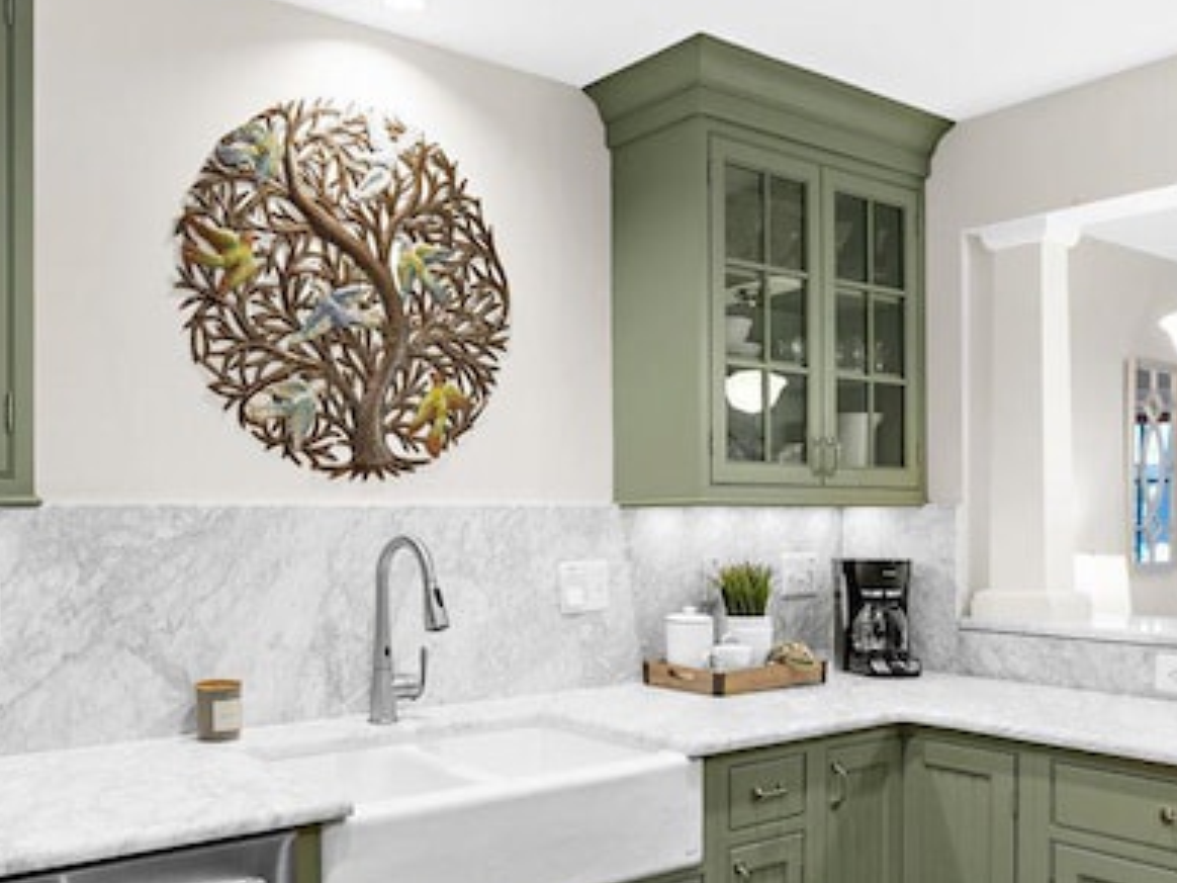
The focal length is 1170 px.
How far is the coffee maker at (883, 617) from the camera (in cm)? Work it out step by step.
Opposite edges: (879, 558), (879, 677)
Physical span ≈ 33.3 cm
Span in pixels = 677 - 558 = 119 px
Distance = focal length * physical span / span in pixels = 1170 * 33.3 / 119 = 327.4 cm
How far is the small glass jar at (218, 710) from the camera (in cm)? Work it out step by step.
Opposite edges: (218, 678), (218, 742)
Physical span ≈ 12.9 cm
Span in pixels = 742 - 678 = 64 px
Distance = focal length * physical span / span in pixels = 1170 * 12.9 / 64 = 235.8 cm
